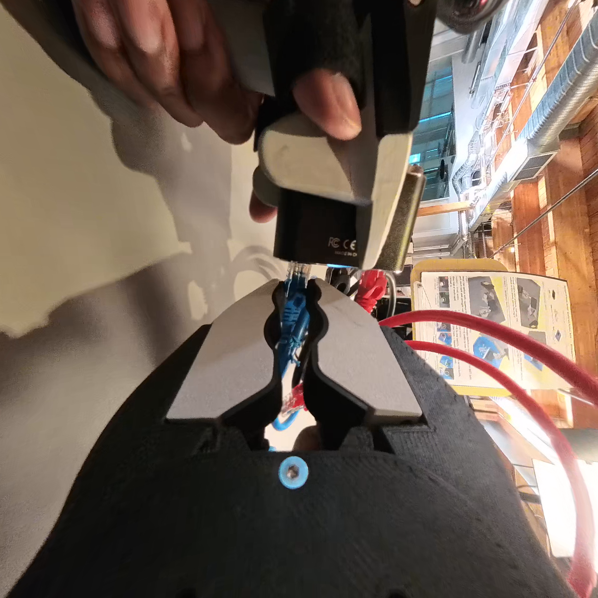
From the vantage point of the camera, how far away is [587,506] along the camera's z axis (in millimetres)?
100

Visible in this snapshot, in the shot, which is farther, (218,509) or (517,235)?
(517,235)

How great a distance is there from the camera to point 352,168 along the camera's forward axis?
0.10 metres

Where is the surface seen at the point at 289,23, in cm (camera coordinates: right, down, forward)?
(-0.3, -8.6, 7.8)

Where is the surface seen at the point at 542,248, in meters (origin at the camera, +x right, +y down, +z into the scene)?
(4.449, -0.930, 4.580)

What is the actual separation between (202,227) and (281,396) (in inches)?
5.00

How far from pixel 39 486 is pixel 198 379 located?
75mm

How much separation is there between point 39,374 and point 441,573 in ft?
0.41

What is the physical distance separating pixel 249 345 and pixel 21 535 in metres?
0.10

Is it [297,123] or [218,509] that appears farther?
[297,123]

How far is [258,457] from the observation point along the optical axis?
0.05 metres

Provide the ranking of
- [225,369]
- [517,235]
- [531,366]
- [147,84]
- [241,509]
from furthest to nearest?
[517,235], [531,366], [147,84], [225,369], [241,509]

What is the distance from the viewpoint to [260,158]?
98 millimetres

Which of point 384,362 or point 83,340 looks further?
point 83,340

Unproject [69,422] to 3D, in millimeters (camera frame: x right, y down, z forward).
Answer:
(-88, 47, 96)

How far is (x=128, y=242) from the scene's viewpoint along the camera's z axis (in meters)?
0.12

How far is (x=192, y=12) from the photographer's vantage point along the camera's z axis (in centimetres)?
8.5

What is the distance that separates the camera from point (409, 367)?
0.08m

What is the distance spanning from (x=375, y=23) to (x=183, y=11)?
0.07 meters

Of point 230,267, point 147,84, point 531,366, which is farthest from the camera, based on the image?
point 531,366

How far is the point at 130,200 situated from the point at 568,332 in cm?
96.9

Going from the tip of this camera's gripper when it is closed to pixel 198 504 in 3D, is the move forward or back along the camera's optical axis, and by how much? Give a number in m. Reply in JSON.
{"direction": "back", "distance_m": 0.099}

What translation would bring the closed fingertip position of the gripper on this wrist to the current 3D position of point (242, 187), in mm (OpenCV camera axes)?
(-46, -84, 64)

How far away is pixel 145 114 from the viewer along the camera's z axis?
13.0 cm

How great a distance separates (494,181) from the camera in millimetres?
4534

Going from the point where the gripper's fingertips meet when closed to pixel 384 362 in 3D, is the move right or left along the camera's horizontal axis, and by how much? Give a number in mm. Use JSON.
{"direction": "right", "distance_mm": 28}

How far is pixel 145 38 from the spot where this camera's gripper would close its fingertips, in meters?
0.11
